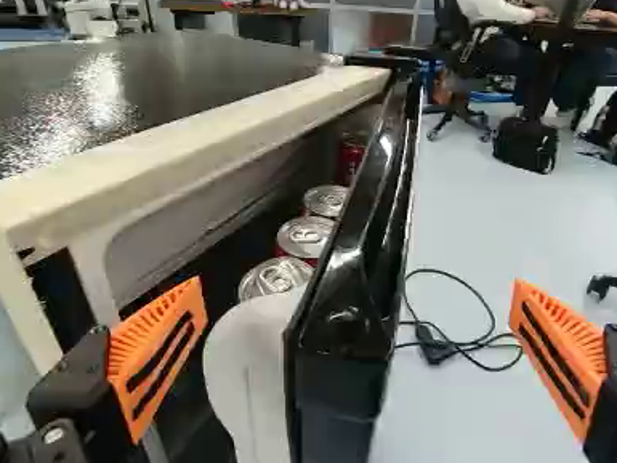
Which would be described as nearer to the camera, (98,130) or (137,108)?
(98,130)

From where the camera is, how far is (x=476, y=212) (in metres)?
1.715

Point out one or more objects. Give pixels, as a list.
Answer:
- white door shelf (252, 382)

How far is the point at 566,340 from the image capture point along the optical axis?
12.5cm

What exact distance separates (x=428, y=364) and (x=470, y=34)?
1.987 metres

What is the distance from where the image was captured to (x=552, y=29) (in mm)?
1882

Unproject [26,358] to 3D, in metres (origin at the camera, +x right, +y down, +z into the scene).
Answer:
(-0.167, 0.074, 0.259)

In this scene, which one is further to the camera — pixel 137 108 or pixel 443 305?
pixel 443 305

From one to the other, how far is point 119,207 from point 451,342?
1.073 m

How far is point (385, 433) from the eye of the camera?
0.899 meters

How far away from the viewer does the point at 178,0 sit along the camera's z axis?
113.36 inches

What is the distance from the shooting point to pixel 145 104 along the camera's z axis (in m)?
0.317

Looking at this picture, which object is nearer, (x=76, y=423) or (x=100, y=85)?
(x=76, y=423)

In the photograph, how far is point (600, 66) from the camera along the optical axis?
88.41 inches

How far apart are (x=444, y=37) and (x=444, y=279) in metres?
1.782

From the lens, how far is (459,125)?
2709mm

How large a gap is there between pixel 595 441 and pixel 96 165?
25.4cm

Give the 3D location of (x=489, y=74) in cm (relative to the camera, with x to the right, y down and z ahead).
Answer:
(116.6, -101.3, 226.9)
